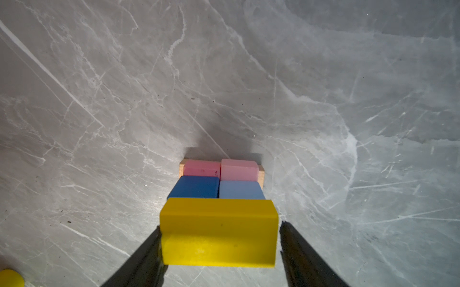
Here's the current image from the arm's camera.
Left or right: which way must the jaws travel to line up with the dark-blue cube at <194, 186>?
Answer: That's left.
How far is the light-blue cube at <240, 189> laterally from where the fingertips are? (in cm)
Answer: Close to 1.2 centimetres to the right.
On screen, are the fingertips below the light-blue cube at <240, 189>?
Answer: Yes.
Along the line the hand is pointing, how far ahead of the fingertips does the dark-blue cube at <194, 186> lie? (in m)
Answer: It's 0.024 metres.
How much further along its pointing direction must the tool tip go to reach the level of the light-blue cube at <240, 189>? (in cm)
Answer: About 2.4 centimetres, forward only.
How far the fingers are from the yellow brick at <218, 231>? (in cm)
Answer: Around 1.4 centimetres, I'd say.
